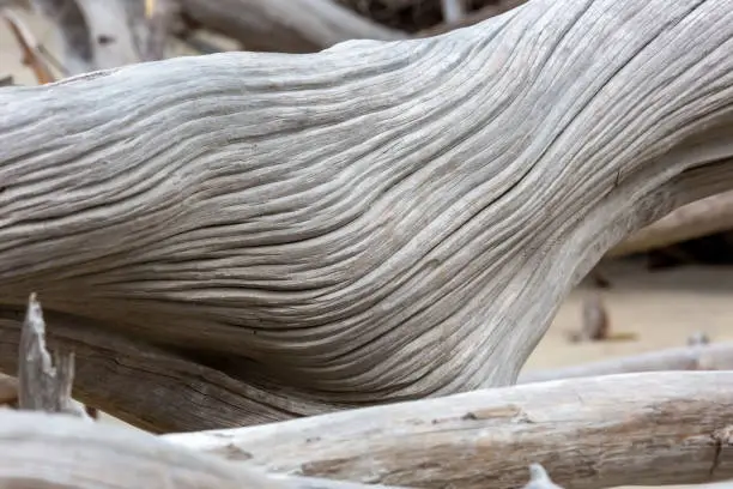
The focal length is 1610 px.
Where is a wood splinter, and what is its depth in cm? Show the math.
Pixel: (43, 370)
Endpoints: (31, 294), (56, 411)
Size in pixels = √((56 - 31)² + (411 - 294)²) = 120 px
Real size ≈ 10.0 cm
Depth = focal length × real size / size in pixels = 1610 × 10.0 / 120 = 134.2 cm
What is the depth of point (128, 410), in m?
1.771
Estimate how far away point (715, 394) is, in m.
1.658
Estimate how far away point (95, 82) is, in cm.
162.4
